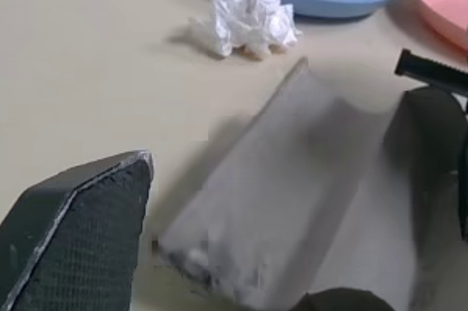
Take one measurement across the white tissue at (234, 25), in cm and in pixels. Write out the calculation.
Real size: about 7.3 cm
Edges: (193, 35), (291, 13)
Size in the image = sqrt((291 - 193)^2 + (35 - 13)^2) = 100 px
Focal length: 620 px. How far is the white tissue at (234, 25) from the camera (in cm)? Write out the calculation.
Depth = focal length * real size / size in the image = 620 * 7.3 / 100 = 45.3 cm
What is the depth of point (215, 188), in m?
0.26
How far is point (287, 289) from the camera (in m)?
0.23
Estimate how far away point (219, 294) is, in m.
0.23
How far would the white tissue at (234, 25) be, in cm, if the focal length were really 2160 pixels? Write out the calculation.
Depth = focal length * real size / size in the image = 2160 * 7.3 / 100 = 157.7 cm
